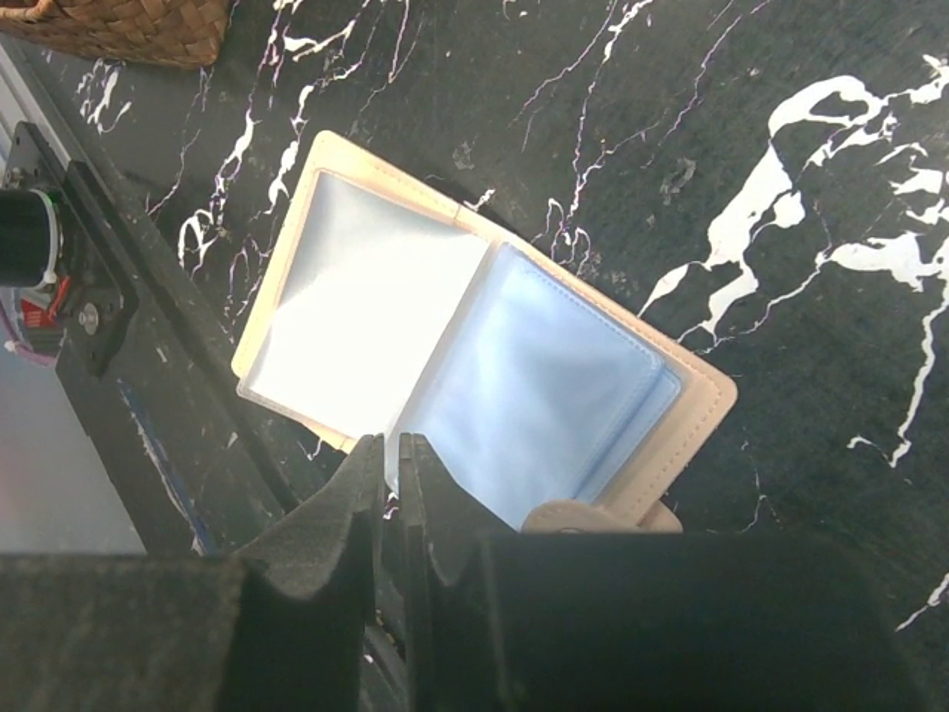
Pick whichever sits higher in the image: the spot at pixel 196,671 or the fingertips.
In the image, the fingertips appear higher than the spot at pixel 196,671.
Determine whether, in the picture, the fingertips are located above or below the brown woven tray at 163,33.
The fingertips appear below the brown woven tray at 163,33 in the picture.
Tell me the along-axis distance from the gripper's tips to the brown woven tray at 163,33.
21.0 cm ahead.
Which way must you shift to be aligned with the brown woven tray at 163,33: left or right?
I'd say left.
